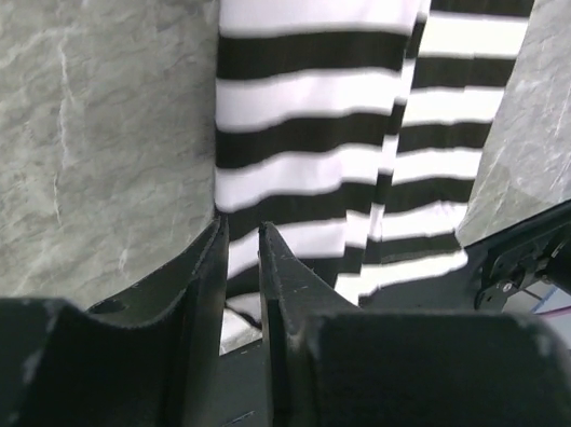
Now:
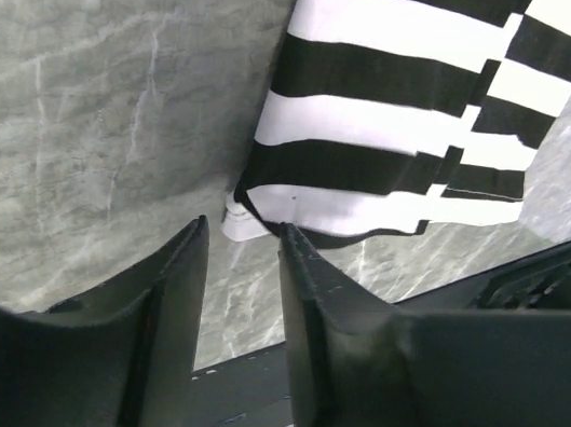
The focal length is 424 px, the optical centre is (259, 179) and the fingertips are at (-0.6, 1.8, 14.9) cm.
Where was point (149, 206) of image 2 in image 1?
[96, 207]
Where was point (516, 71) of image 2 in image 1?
[446, 28]
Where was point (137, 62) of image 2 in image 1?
[50, 74]
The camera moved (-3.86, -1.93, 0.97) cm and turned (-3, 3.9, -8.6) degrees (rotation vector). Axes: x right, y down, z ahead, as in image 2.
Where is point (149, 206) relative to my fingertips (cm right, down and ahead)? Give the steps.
Same point in image 1: (96, 207)
Lens distortion: small
Corrected for the turn = (96, 207) rotated by (3, -3.9, 8.6) degrees = (61, 158)
Parallax in x = 61 − 149 = -88 px
Pixels from centre = 61 − 259 = -198 px
Depth = (focal length × move right − pixels from centre × move ahead) ÷ parallax = (424 × (-3.86) − (-198) × 0.97) ÷ (-88) = (-1636.64 − (-192.06)) ÷ (-88) = -1444.58 ÷ (-88) = 16.4 cm
Right of the camera = (x − centre x) × depth ÷ focal length = (149 − 259) × 16.4 ÷ 424 = -4.3 cm
Down from the camera = (y − centre y) × depth ÷ focal length = (206 − 179) × 16.4 ÷ 424 = 1.0 cm
Offset = (right, down, depth) − fingertips = (-4.3, 1.0, 16.4) − (-0.6, 1.8, 14.9) = (-3.7, -0.8, 1.5) cm
Is that point where the fingertips would close? no
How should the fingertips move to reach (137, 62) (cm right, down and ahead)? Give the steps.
Same point in image 1: (50, 74)
Lens distortion: small
Corrected for the turn = (50, 74) rotated by (3, -3.9, 8.6) degrees = (30, 12)
Parallax in x = 30 − 137 = -107 px
Pixels from centre = 30 − 259 = -229 px
Depth = (focal length × move right − pixels from centre × move ahead) ÷ parallax = (424 × (-3.86) − (-229) × 0.97) ÷ (-107) = (-1636.64 − (-222.13)) ÷ (-107) = -1414.51 ÷ (-107) = 13.2 cm
Right of the camera = (x − centre x) × depth ÷ focal length = (137 − 259) × 13.2 ÷ 424 = -3.8 cm
Down from the camera = (y − centre y) × depth ÷ focal length = (62 − 179) × 13.2 ÷ 424 = -3.6 cm
Offset = (right, down, depth) − fingertips = (-3.8, -3.6, 13.2) − (-0.6, 1.8, 14.9) = (-3.2, -5.4, -1.7) cm
Is that point where the fingertips would close? no
